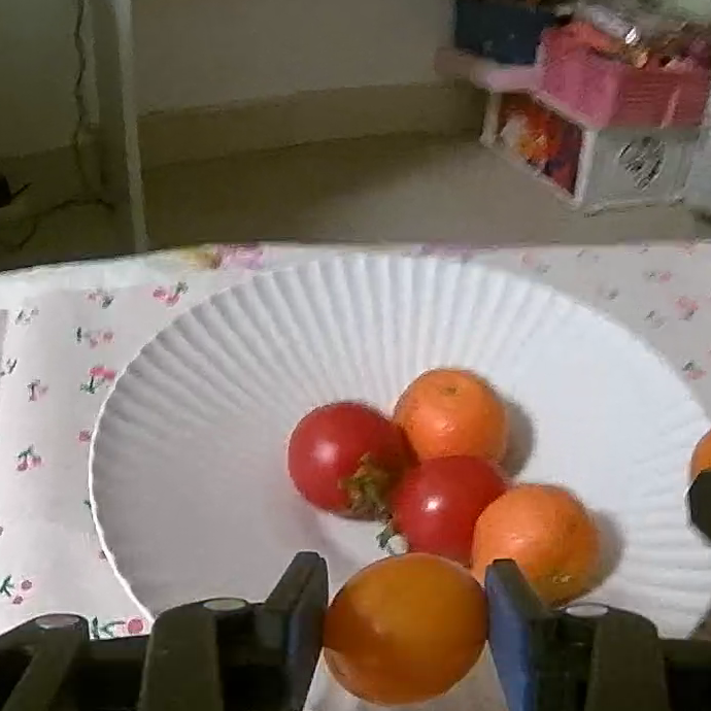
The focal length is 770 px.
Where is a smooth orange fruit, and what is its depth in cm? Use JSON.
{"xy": [407, 624], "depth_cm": 13.4}
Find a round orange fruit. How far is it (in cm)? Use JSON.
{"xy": [447, 410], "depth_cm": 25.9}
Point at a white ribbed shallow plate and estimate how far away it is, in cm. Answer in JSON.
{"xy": [201, 512], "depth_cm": 23.5}
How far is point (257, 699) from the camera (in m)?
0.104
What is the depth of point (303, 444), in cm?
24.9
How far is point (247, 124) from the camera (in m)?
1.250
